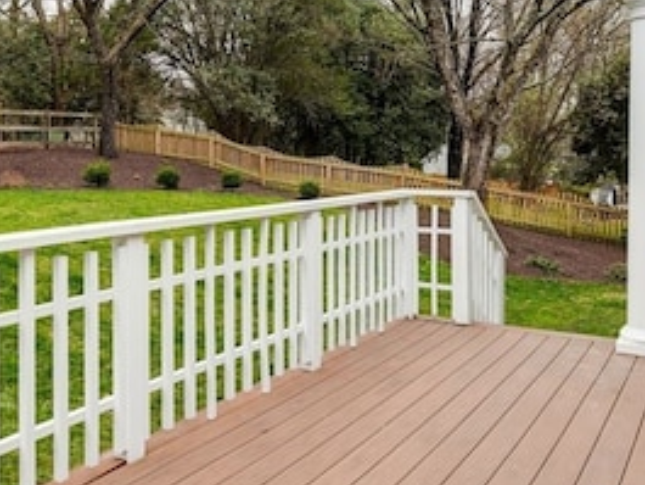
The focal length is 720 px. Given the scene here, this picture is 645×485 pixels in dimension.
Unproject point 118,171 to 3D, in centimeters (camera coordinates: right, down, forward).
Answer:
(-401, -143, 1436)

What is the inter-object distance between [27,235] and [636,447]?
95.9 inches

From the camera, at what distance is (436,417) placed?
329 centimetres

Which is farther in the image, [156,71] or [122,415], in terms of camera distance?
[156,71]

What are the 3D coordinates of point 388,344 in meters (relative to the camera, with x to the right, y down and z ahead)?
(0.41, 0.61, 4.48)

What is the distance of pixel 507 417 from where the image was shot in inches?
129

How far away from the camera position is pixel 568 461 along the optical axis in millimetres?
2822

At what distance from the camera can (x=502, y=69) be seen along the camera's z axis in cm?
970

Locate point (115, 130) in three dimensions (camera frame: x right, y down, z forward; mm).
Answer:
(-4483, -2478, 15760)

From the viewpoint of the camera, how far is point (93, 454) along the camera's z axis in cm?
279

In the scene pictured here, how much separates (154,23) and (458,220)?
14.1m

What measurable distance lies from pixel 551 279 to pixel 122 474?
8765 mm

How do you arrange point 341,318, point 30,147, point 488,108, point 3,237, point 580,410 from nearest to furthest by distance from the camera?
point 3,237, point 580,410, point 341,318, point 488,108, point 30,147

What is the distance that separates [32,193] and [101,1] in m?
5.74

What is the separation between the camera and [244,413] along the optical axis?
3.39 m

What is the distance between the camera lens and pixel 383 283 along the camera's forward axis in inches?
192

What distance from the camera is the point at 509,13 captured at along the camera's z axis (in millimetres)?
9667

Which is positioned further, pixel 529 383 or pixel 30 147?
pixel 30 147

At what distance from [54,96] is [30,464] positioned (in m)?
15.9

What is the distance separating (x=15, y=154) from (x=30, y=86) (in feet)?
10.3

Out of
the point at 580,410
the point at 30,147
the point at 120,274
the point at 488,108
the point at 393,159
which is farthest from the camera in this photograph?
the point at 393,159

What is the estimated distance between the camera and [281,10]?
56.0 ft

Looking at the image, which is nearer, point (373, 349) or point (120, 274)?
point (120, 274)
